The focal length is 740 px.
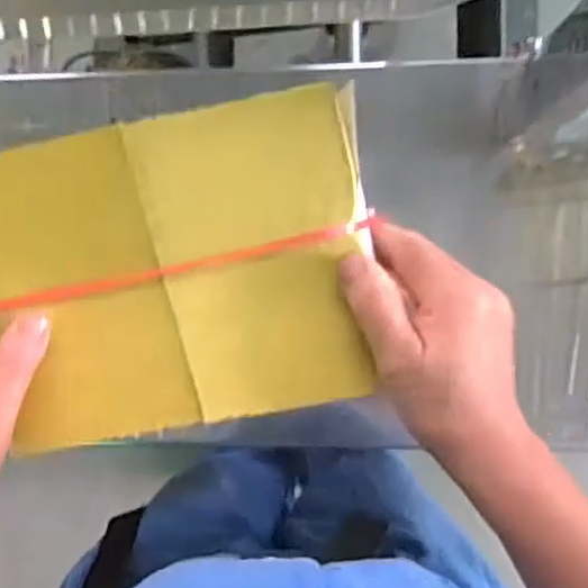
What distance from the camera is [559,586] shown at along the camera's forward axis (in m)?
0.353

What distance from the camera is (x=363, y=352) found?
37.7cm

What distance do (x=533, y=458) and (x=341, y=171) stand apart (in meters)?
0.173

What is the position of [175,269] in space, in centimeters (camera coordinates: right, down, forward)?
(-6.2, -1.3, 38.5)

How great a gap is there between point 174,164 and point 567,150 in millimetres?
259

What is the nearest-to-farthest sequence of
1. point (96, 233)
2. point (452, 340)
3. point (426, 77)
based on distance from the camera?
point (452, 340) < point (96, 233) < point (426, 77)

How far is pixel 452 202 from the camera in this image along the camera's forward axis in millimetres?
495

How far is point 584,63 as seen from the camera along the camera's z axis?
1.560ft

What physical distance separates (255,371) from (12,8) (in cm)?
80.6

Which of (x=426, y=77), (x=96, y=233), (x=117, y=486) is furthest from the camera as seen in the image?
(x=117, y=486)

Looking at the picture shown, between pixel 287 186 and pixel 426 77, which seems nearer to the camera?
pixel 287 186

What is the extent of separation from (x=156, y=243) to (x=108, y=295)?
3.8 cm

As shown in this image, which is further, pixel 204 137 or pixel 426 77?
pixel 426 77

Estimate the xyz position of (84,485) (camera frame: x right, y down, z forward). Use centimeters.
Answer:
(-35.0, 31.9, 120.4)

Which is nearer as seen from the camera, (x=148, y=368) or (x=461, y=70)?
(x=148, y=368)

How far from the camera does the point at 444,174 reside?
491mm

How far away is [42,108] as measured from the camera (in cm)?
80.9

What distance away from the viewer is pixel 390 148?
49.6cm

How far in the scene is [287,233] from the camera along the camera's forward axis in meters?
0.385

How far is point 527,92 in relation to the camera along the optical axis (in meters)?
0.485

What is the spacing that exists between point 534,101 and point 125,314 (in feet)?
0.953

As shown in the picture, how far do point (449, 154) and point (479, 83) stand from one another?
0.153 ft

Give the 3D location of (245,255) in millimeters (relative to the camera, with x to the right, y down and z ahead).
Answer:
(-25, -20, 386)
